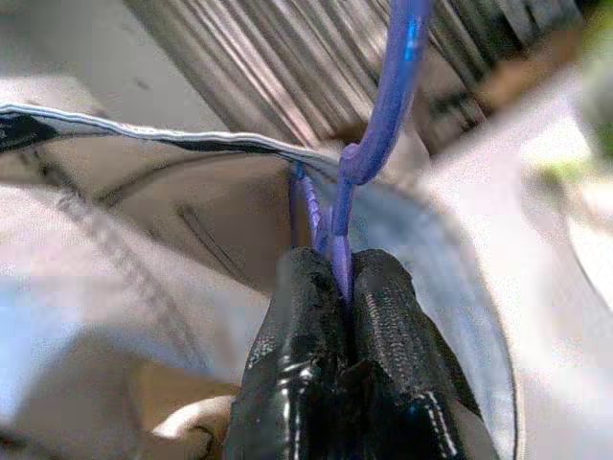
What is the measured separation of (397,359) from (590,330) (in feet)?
0.863

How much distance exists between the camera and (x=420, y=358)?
0.198ft

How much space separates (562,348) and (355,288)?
0.249 m

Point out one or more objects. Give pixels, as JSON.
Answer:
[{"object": "thin blue-violet plastic hanger", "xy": [395, 91]}]

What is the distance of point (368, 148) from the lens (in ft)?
0.238

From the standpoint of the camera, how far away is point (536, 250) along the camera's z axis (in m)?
0.341

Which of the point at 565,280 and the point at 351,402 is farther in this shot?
the point at 565,280

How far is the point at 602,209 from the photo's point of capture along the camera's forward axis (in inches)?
11.07

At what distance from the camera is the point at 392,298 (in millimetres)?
70

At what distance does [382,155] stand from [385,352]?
35mm

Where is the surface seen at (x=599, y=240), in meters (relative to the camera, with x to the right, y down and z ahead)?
(0.221, 0.008, 0.292)

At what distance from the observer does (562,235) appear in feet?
1.093

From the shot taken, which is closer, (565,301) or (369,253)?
(369,253)

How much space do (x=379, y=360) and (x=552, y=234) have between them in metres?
0.351

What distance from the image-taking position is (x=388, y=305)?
6.8cm

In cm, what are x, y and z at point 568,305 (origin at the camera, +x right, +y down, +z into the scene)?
(18.9, 5.5, 27.9)

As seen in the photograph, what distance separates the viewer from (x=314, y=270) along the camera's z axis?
7.8cm

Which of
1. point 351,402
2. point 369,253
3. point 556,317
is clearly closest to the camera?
point 351,402
